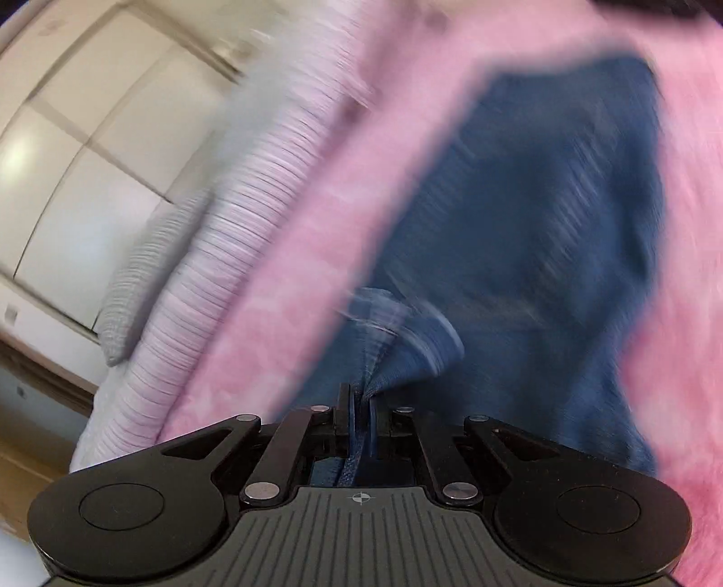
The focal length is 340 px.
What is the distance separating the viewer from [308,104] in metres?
0.465

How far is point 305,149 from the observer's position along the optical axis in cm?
48.9

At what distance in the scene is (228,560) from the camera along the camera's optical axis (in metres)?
0.038

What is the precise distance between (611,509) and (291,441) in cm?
7.2

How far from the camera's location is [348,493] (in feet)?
0.188

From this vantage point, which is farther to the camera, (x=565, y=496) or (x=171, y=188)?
(x=171, y=188)

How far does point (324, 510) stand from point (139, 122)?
2078mm

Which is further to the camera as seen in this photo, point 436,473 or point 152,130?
point 152,130

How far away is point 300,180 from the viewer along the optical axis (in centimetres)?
49.6

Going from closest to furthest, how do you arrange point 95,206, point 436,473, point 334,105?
point 436,473
point 334,105
point 95,206

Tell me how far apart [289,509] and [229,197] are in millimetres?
512

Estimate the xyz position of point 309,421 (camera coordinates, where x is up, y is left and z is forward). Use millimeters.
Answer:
(-29, 15, 88)

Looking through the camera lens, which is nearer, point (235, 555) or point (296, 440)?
point (235, 555)

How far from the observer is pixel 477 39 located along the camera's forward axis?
1.178ft

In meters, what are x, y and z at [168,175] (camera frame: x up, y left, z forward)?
(0.748, 1.056, 1.476)

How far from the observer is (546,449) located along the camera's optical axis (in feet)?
0.223

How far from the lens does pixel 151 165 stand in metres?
1.419

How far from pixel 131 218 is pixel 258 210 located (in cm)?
149.4

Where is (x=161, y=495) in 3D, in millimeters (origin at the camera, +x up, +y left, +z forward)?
(-35, 39, 49)

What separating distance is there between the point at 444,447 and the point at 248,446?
4.8cm

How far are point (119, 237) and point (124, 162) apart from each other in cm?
41.7

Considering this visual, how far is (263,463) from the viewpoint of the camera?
0.066m

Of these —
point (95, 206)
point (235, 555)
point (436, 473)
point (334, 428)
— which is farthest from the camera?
point (95, 206)
